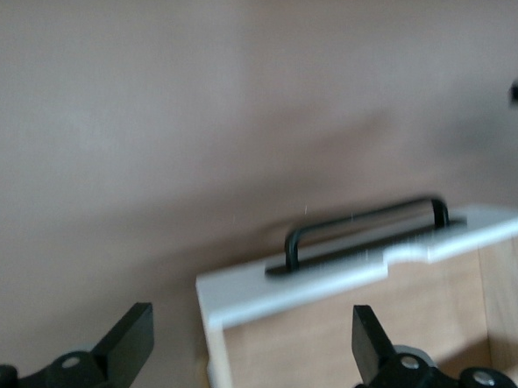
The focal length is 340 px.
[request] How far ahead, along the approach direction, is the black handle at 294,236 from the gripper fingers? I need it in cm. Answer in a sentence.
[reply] Ignoring sideways offset, the black handle at 294,236 is ahead of the fingertips along the tool axis by 14 cm.
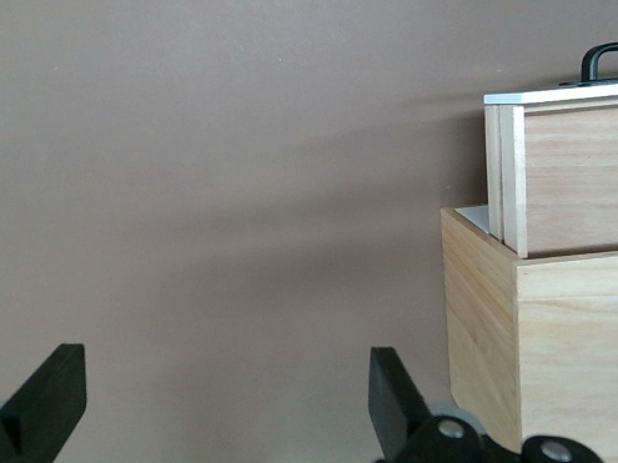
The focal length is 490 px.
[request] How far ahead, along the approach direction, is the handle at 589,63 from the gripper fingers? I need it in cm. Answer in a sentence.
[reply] Ignoring sideways offset, the handle at 589,63 is ahead of the fingertips along the tool axis by 29 cm.
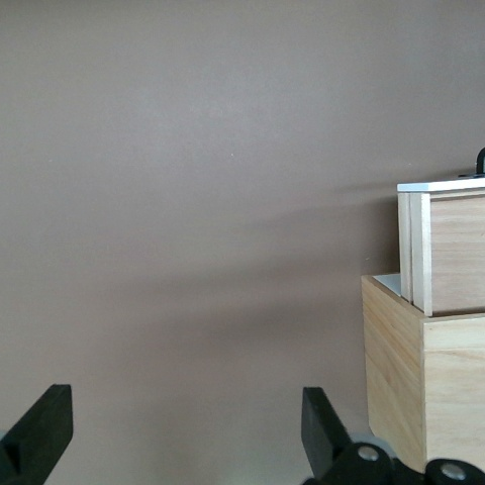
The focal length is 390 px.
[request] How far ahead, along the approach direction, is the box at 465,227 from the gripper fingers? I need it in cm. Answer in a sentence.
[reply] Ignoring sideways offset, the box at 465,227 is ahead of the fingertips along the tool axis by 29 cm.
